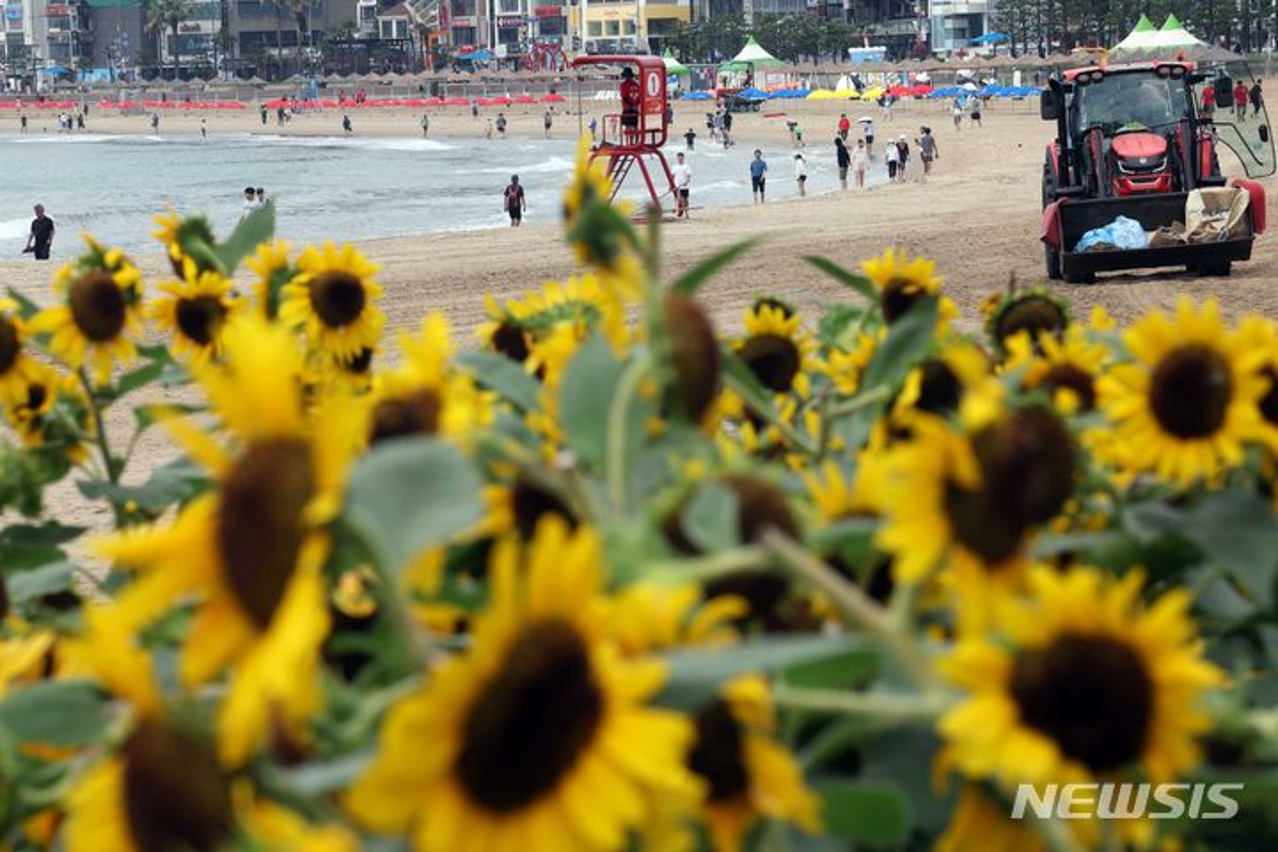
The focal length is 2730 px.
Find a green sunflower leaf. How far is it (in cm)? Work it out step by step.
Position in the image: (746, 661)
Opposite edges: (657, 696), (865, 639)
Size in pixels = √((865 − 657)² + (696 − 639)²) = 216 px
Actual size ≈ 9.4 cm
Depth = focal length × actual size / size in pixels = 2730 × 9.4 / 216 = 118.8 cm
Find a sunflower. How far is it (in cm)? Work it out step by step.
Position in the image: (251, 540)
Opposite edges: (229, 760), (268, 327)
Size in pixels = √((268 − 229)² + (760 − 327)²) = 435 px
Actual size ≈ 18.7 cm
Depth = focal length × actual size / size in pixels = 2730 × 18.7 / 435 = 117.4 cm
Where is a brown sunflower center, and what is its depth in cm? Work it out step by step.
Position in the image: (529, 719)
Opposite edges: (485, 810), (575, 631)
Size in pixels = √((575 − 485)² + (810 − 631)²) = 200 px
Actual size ≈ 8.5 cm
Depth = focal length × actual size / size in pixels = 2730 × 8.5 / 200 = 116.0 cm
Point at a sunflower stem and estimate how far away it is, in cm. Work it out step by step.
Position in the image: (863, 703)
Opposite edges: (773, 696), (945, 709)
Size in pixels = √((945 − 773)² + (709 − 696)²) = 172 px
Actual size ≈ 8.1 cm
Depth = focal length × actual size / size in pixels = 2730 × 8.1 / 172 = 128.6 cm
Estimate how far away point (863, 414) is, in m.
1.899
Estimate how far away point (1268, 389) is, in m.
1.675
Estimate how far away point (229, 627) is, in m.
1.195
